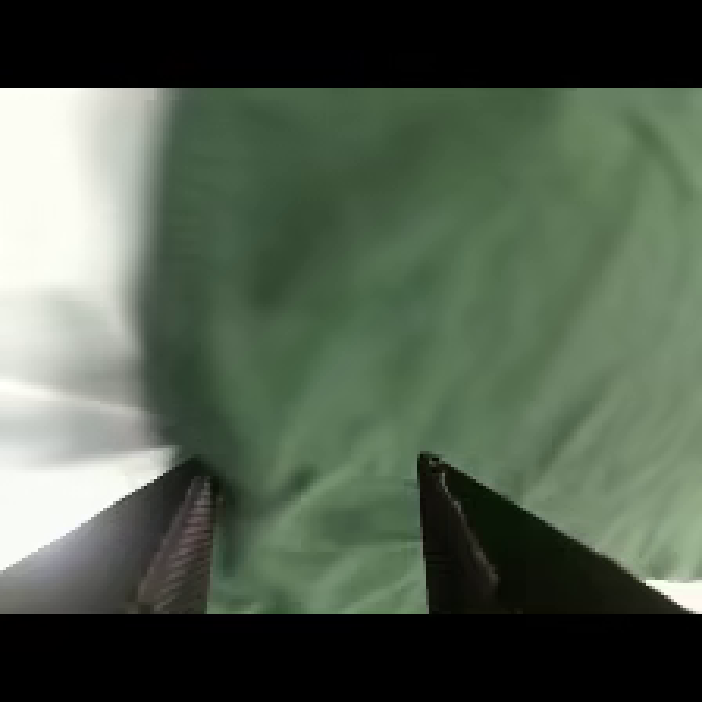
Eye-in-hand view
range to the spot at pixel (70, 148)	122 millimeters
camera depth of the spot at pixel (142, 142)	130 millimeters
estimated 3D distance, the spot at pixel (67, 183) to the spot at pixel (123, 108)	16 millimeters
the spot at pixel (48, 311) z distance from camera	133 millimeters
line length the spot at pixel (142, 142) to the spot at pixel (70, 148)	13 millimeters
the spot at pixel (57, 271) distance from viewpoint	131 millimeters
